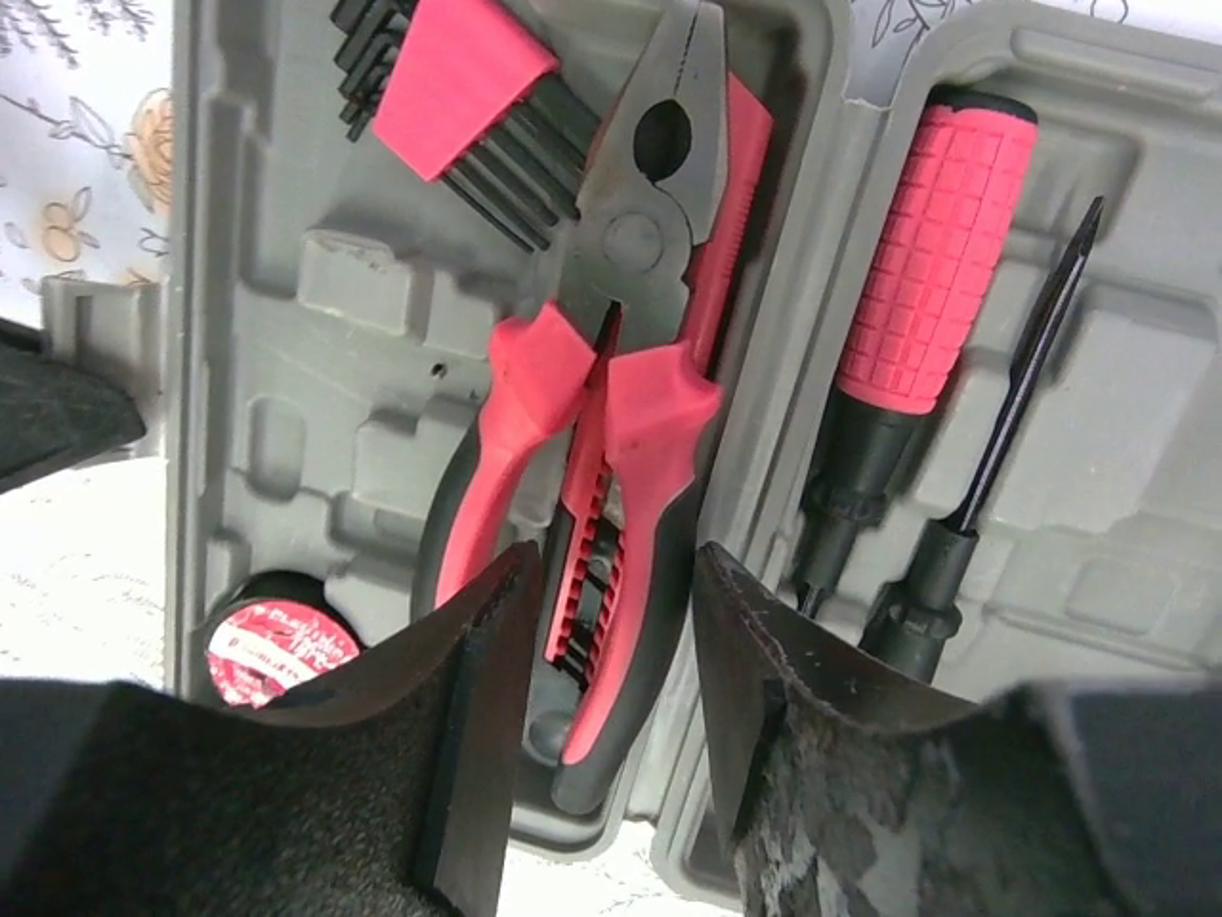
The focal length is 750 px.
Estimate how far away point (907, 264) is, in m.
0.130
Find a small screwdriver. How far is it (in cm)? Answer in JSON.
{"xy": [969, 157], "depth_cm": 12.1}
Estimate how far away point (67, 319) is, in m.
0.145
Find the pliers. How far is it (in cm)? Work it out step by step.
Pixel: (608, 362)
Opposite edges: (494, 383), (711, 418)
Size in the image = √((711 - 494)² + (418 - 383)²) = 220 px
Physical size ≈ 3.9 cm
Distance = focal length × physical size / size in the image = 750 × 3.9 / 220 = 13.3 cm
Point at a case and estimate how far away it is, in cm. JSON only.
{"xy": [340, 291], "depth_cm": 15.7}
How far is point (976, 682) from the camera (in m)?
0.176
